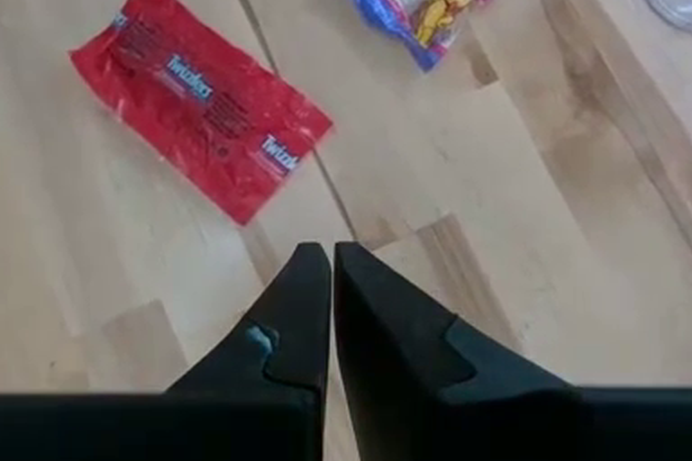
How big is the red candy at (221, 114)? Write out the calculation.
Actual size ≈ 10.8 cm
Edge pixels: (116, 21), (288, 174)
Size in pixels = sqrt((288 - 116)^2 + (174 - 21)^2) = 230 px
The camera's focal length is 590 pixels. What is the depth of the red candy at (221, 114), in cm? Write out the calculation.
Distance from the camera = focal length * actual size / size in pixels = 590 * 10.8 / 230 = 27.7 cm
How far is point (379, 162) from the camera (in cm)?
25.6
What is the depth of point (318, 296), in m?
0.08
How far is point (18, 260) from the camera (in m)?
0.27
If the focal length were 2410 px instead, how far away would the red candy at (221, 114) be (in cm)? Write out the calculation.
Distance from the camera = focal length * actual size / size in pixels = 2410 * 10.8 / 230 = 113.2 cm
